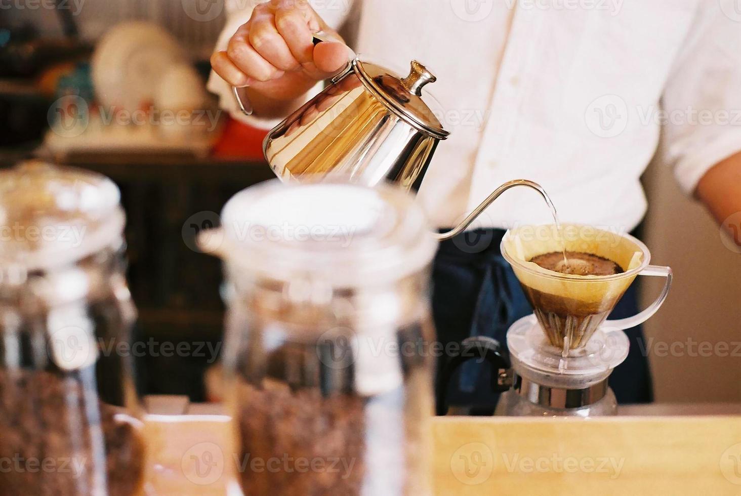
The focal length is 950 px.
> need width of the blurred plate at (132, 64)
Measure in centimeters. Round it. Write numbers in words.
Seventeen centimetres
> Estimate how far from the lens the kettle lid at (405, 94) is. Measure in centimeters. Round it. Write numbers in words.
Seventy-five centimetres
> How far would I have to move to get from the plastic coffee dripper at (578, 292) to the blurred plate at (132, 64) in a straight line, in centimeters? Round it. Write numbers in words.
One hundred eighteen centimetres
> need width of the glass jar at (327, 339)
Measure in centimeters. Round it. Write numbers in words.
Twelve centimetres
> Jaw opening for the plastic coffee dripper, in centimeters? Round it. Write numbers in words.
Eleven centimetres
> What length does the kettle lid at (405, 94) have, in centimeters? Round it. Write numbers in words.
Nine centimetres
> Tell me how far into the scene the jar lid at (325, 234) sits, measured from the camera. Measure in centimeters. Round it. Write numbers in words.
Fifty-two centimetres
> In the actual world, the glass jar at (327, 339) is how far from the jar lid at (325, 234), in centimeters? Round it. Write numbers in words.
Six centimetres
